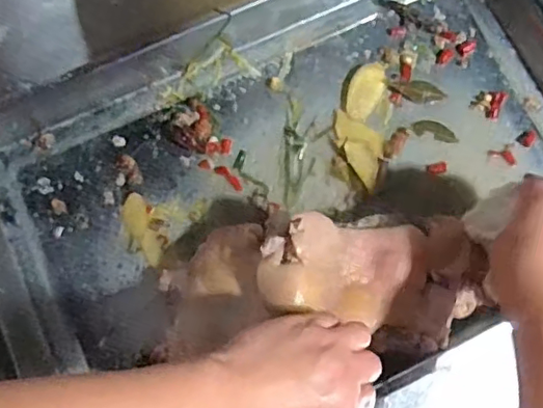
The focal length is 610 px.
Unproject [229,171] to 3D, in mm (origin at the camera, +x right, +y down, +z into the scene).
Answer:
(-40, -32, 612)

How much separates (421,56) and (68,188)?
0.379 meters

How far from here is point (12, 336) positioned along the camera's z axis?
559 mm

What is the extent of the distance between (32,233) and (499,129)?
1.548 ft

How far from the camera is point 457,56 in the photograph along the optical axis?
2.047 feet

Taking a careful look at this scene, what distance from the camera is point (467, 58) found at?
2.042 ft

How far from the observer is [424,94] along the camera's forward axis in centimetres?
62.0

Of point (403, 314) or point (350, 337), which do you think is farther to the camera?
point (403, 314)

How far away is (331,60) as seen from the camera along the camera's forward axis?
63.5 centimetres

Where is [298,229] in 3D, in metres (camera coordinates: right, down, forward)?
(0.022, 0.021, 0.483)

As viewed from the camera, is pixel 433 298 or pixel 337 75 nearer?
pixel 433 298

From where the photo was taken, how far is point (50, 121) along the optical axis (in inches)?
24.75

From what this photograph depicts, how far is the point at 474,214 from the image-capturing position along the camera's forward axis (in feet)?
1.767

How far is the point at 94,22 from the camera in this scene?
65.7 cm

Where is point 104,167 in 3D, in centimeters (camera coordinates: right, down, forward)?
(-16.3, -3.6, 62.0)

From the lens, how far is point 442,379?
55.3 cm

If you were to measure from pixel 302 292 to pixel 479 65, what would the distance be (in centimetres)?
31.8

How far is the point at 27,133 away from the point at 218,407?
1.266ft

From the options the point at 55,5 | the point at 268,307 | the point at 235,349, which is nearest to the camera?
the point at 235,349

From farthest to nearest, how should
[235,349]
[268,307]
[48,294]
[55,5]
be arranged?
[55,5], [48,294], [268,307], [235,349]

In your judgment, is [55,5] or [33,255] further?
[55,5]

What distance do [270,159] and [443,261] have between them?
0.198m

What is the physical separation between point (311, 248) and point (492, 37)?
12.55 inches
